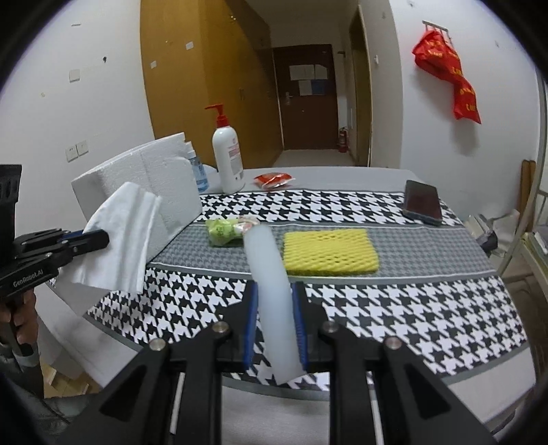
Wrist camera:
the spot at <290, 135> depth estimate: 359 cm
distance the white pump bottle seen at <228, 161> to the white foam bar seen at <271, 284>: 35 cm
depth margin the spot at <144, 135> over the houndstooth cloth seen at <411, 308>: 114 cm
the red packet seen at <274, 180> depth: 43 cm
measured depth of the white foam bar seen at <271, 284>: 12 cm
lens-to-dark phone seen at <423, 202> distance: 32 cm
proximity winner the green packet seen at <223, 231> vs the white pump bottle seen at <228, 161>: the green packet
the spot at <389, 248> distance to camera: 25 cm
